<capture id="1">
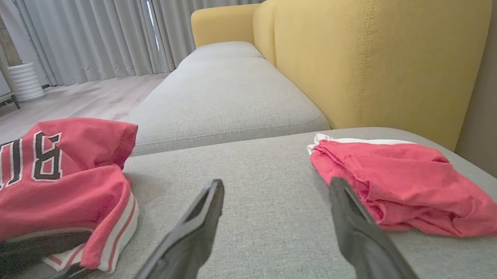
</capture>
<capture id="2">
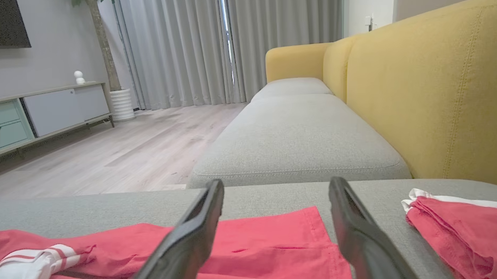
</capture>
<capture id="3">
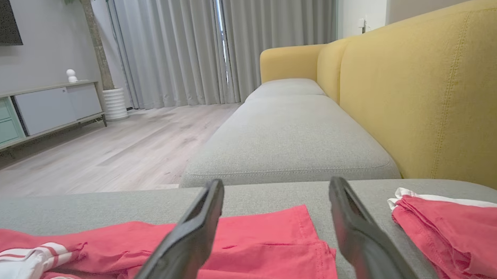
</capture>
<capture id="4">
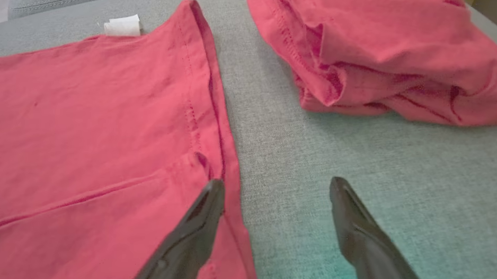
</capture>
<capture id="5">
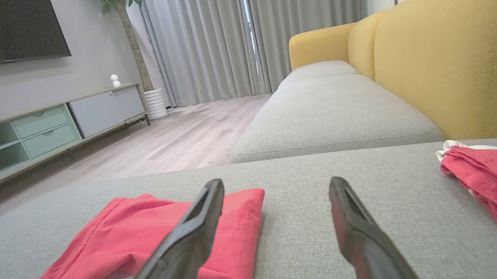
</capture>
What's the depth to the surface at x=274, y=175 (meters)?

0.403

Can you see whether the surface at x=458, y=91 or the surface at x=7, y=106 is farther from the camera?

surface at x=7, y=106

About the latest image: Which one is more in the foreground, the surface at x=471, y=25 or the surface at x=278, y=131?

surface at x=471, y=25

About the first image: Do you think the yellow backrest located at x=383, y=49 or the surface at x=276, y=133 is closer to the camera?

yellow backrest located at x=383, y=49

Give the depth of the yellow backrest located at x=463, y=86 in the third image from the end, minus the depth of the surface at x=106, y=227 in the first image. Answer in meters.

0.240

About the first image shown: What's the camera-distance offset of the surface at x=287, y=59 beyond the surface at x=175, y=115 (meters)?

0.572

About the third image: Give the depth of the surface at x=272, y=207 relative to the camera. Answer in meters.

0.362

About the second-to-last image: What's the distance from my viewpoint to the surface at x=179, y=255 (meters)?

0.072

